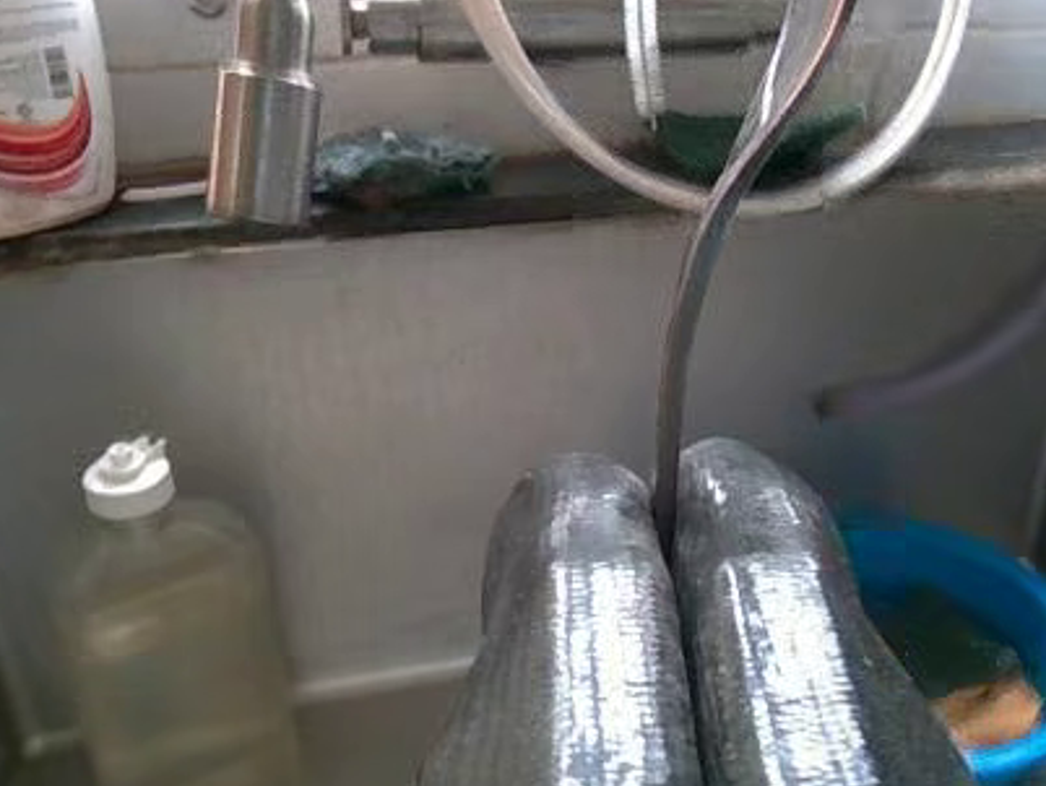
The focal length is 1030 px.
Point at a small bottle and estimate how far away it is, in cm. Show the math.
Location: (170, 623)
Edges: (72, 654), (274, 618)
Size in pixels = √((274 − 72)² + (654 − 618)²) = 205 px
Real size ≈ 7.2 cm
Depth = focal length × real size ÷ size in pixels = 1030 × 7.2 ÷ 205 = 36.2 cm
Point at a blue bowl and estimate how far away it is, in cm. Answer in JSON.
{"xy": [898, 558], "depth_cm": 49.4}
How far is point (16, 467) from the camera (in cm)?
39.0
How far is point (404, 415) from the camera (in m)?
0.428
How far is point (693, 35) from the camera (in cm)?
40.3
